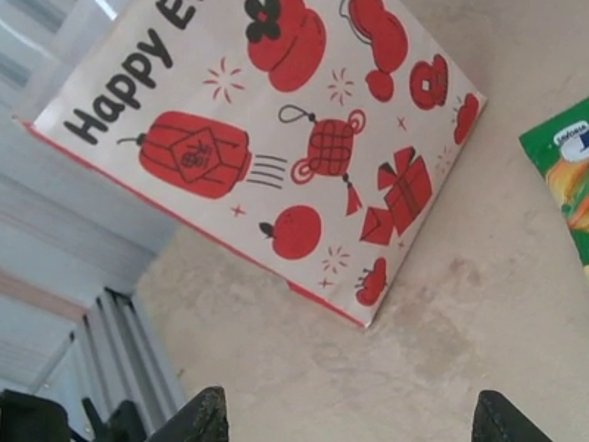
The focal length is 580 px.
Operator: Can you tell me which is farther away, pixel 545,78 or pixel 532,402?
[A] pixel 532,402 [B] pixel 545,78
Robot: B
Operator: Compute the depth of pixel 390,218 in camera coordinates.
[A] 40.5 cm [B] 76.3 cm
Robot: A
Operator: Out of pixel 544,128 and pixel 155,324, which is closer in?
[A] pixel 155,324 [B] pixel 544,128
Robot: B
